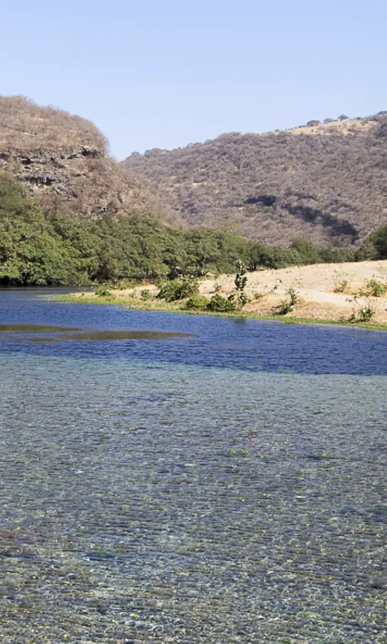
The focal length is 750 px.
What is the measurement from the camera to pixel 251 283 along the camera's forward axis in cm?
5831

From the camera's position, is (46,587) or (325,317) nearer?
(46,587)

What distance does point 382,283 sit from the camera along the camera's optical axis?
168 feet

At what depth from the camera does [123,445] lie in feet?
45.4

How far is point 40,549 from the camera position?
8882 millimetres

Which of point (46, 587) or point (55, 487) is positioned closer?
point (46, 587)

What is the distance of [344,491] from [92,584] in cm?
478

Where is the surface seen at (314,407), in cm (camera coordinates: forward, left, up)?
(1774, -286, -202)

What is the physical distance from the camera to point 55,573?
8.23m

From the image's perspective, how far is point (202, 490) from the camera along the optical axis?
11344 mm

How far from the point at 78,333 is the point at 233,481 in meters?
23.2

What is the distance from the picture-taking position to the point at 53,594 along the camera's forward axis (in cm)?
777

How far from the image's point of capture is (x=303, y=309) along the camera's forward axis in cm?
4528

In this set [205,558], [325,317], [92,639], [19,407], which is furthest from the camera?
[325,317]

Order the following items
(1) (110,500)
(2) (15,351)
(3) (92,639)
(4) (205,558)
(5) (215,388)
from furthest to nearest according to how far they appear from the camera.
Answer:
1. (2) (15,351)
2. (5) (215,388)
3. (1) (110,500)
4. (4) (205,558)
5. (3) (92,639)

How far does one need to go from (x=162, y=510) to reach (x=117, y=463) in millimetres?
2447

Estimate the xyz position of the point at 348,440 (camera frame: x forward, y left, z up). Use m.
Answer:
(14.53, -3.00, -2.30)

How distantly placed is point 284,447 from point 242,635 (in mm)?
7045

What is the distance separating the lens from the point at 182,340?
3195 cm

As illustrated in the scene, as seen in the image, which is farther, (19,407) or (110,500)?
(19,407)

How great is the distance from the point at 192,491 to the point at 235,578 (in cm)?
309

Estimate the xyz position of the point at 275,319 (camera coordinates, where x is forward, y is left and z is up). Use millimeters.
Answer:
(43846, -4776, 133)

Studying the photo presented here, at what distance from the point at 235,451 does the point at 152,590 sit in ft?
19.2
